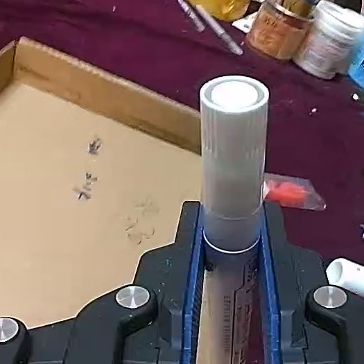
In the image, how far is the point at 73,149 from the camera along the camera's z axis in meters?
0.33

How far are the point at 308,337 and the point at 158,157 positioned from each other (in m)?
0.29

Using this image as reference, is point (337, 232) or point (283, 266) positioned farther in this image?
point (337, 232)

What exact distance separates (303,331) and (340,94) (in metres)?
0.62

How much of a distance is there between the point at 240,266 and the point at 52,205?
0.20m

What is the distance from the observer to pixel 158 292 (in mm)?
89

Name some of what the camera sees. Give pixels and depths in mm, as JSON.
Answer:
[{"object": "white marker", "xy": [231, 152], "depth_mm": 91}]

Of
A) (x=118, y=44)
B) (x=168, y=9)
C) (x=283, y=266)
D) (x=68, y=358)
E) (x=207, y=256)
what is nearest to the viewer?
(x=68, y=358)

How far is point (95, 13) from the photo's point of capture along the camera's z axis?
0.50 meters

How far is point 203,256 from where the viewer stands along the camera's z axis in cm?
11.0

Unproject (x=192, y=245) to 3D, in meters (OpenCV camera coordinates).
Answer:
(0.002, 0.015, 0.102)

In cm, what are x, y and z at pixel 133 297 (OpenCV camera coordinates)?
(-1.0, 2.4, 8.4)

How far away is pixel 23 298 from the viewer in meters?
0.23

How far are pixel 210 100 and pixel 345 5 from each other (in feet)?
5.90

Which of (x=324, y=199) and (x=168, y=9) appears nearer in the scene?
(x=324, y=199)

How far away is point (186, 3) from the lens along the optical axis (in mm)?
649

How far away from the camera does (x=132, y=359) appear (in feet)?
0.24

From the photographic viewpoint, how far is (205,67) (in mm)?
515
